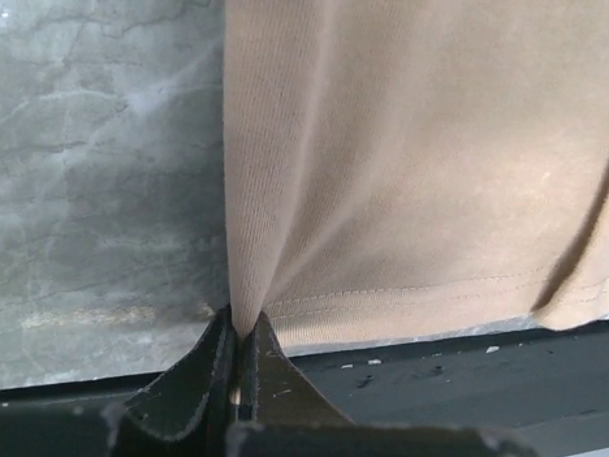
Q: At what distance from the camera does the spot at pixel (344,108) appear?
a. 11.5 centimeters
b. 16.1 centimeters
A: a
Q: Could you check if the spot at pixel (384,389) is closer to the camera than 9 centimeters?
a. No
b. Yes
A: a
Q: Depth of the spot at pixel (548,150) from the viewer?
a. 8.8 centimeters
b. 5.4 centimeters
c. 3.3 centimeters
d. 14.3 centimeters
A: d
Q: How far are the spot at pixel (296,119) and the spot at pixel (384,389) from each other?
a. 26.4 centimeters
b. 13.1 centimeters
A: b
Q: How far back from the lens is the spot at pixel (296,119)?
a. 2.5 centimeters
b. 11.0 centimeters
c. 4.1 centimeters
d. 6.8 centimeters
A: b
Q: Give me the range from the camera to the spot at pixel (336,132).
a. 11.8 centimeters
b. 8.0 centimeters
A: a
